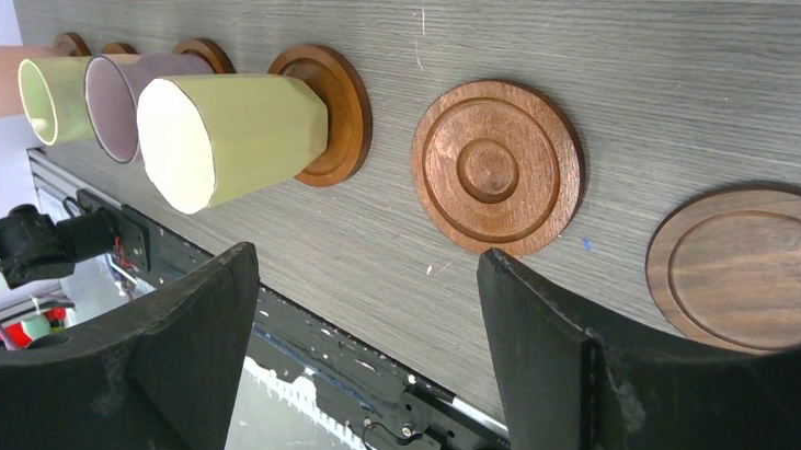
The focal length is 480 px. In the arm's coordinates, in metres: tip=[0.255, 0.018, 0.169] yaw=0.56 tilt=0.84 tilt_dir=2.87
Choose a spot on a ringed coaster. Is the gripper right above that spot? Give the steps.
Ringed coaster: at (748, 247)
Where the gripper would land: (533, 167)
Gap right in the image ~ 0.104 m
Gap up in the image ~ -0.025 m
Image right, in the arm's axes = (cos(yaw), sin(yaw)) = (cos(0.56), sin(0.56)) = (0.847, 0.531)
Image up, in the arm's axes = (-sin(yaw), cos(yaw)) = (-0.531, 0.847)
Move = gap right * image right + gap up * image up = 0.104 * (0.847, 0.531) + (-0.025) * (-0.531, 0.847) = (0.101, 0.034) m
Goal = tip + move = (0.255, 0.018) + (0.101, 0.034) = (0.356, 0.052) m
Length of the move = sqrt(0.101**2 + 0.034**2) = 0.107 m
Lined up (within 0.02 m)? 0.107 >= 0.02, so no
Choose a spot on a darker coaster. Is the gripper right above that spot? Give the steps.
Darker coaster: at (312, 64)
Where the gripper would land: (533, 167)
Gap right in the image ~ -0.169 m
Gap up in the image ~ 0.055 m
Image right, in the arm's axes = (cos(yaw), sin(yaw)) = (cos(0.56), sin(0.56)) = (0.847, 0.531)
Image up, in the arm's axes = (-sin(yaw), cos(yaw)) = (-0.531, 0.847)
Move = gap right * image right + gap up * image up = -0.169 * (0.847, 0.531) + 0.055 * (-0.531, 0.847) = (-0.172, -0.043) m
Goal = tip + move = (0.255, 0.018) + (-0.172, -0.043) = (0.083, -0.025) m
Length of the move = sqrt((-0.172)**2 + (-0.043)**2) = 0.177 m
Lined up (within 0.02 m)? 0.177 >= 0.02, so no
